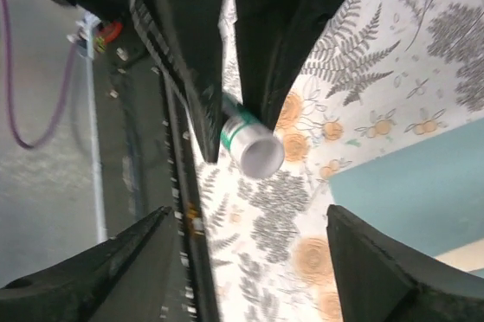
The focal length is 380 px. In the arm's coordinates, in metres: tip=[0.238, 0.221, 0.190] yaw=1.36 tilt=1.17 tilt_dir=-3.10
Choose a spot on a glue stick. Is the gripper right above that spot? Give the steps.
Glue stick: pixel (252, 144)
Going straight down, the gripper lands at: (369, 235)
Offset right in the image ≈ 0.006 m (as if seen from straight overhead; perspective puts the point's pixel left of the landing spot)
Offset up in the image ≈ 0.026 m
Image right, in the arm's axes = (cos(yaw), sin(yaw)) = (cos(1.36), sin(1.36)) = (0.209, 0.978)
Image up, in the arm's axes = (-sin(yaw), cos(yaw)) = (-0.978, 0.209)
Move = offset right × image right + offset up × image up = 0.006 × (0.209, 0.978) + 0.026 × (-0.978, 0.209) = (-0.024, 0.011) m
New position = tip + move = (0.238, 0.221) + (-0.024, 0.011) = (0.214, 0.232) m
Distance to move = √((-0.024)² + 0.011²) = 0.026 m
Lined up (within 0.02 m)? 0.026 ≥ 0.02, so no
